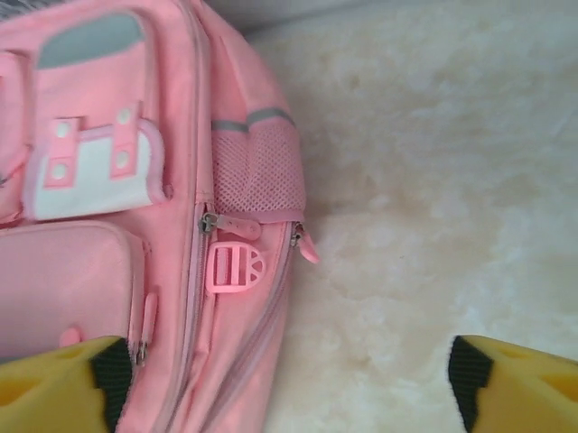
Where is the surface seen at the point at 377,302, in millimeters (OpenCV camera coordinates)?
(69, 64, 277)

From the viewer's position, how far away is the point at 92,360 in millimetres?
77

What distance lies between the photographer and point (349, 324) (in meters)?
0.278

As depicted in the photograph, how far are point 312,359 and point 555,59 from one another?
33.0 cm

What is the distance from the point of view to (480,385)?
0.263 ft

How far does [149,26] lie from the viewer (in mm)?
272

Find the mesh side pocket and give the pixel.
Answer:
(257,176)

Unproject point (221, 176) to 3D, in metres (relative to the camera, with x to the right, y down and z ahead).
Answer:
(-0.049, -0.032, 0.260)

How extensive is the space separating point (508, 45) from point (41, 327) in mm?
442

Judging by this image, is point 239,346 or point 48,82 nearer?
point 239,346

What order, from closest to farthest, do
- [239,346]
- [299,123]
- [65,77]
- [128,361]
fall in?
[128,361] → [239,346] → [65,77] → [299,123]

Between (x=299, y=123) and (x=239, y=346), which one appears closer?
(x=239, y=346)

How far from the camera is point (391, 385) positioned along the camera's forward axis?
0.256 meters

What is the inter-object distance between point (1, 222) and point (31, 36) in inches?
6.55

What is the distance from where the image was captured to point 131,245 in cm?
23.1

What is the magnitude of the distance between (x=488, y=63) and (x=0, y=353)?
17.72 inches

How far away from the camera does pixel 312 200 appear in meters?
0.320

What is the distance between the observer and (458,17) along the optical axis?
34.6cm
